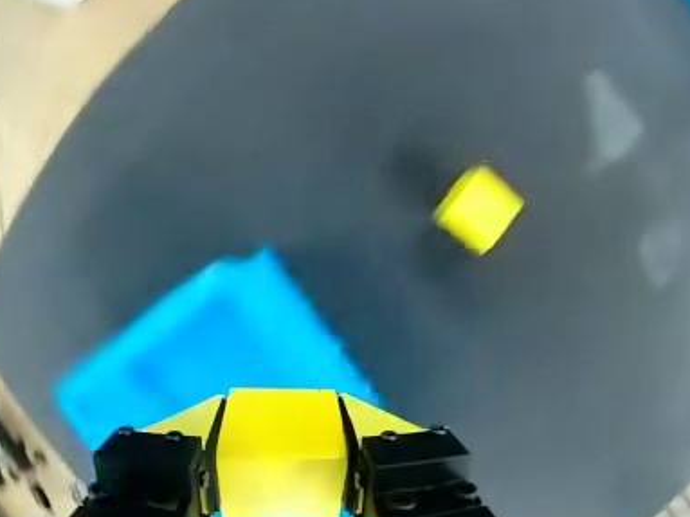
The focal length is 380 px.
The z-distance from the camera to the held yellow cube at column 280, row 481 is 8.4cm.
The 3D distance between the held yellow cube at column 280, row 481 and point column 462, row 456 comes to 4.5cm.
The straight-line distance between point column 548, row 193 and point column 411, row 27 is 12.8cm.
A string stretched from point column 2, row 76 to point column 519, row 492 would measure 181.7cm.
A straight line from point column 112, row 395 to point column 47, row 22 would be 143.9cm long.
